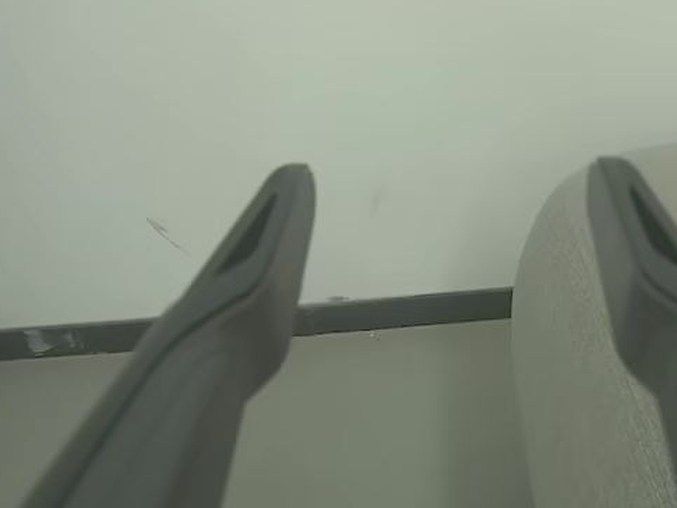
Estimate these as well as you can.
From the camera, how far is the spot at pixel (221, 152) in centimetres? Tell me briefly.
80.7 cm or so.
the depth at the spot at pixel (25, 385) in centimetres? Answer in a sentence.
The depth is 94.7 cm.
How far away does the spot at pixel (659, 2) sit from the point where this was shot in centimetres? Tell me briefly.
Roughly 64.7 cm from the viewpoint.
how far away is the spot at pixel (366, 359) from the camera in this shot
Answer in centimetres. Tell me briefly.
Approximately 88.5 cm.
Is the spot at pixel (549, 323) nearer the camera than the spot at pixel (222, 148) is?
yes
Is the spot at pixel (265, 441) out past 50 cm from the camera?
yes
